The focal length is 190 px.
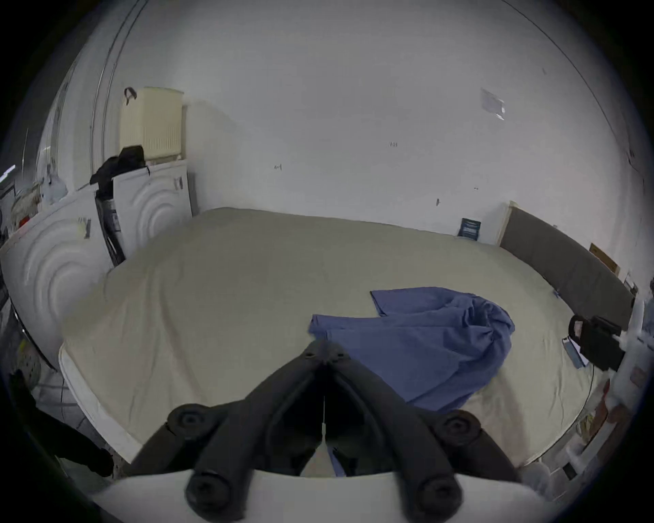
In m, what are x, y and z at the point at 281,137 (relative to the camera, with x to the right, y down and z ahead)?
(-0.258, -0.699, 0.910)

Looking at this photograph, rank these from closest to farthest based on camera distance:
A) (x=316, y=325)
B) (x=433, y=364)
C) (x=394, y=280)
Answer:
1. (x=433, y=364)
2. (x=316, y=325)
3. (x=394, y=280)

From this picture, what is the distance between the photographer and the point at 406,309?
426mm

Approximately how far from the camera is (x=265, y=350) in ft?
1.028

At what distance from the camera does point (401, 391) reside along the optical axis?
9.69 inches

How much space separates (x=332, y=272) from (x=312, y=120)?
85.5 cm

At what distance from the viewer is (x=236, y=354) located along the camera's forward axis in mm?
295

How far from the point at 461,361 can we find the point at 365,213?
0.942 meters

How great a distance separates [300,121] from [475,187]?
3.710 ft

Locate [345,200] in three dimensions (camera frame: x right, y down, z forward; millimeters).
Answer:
(103, -358, 1066)

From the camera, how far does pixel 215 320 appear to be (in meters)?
0.353

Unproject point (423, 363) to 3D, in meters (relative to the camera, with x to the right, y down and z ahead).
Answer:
(0.174, 0.183, 0.292)

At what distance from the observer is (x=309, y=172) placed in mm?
1005

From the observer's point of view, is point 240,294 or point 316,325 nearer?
point 316,325

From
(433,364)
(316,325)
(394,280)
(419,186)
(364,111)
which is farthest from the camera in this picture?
(419,186)

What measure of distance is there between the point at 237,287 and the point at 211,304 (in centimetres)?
8.4

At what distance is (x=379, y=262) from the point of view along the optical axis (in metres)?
0.639

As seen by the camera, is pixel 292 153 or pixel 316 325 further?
pixel 292 153

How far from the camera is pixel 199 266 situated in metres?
0.511

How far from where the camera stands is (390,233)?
913 mm

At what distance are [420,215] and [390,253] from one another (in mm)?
549

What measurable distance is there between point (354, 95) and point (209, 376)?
4.096 ft

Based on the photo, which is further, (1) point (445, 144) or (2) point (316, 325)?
(1) point (445, 144)
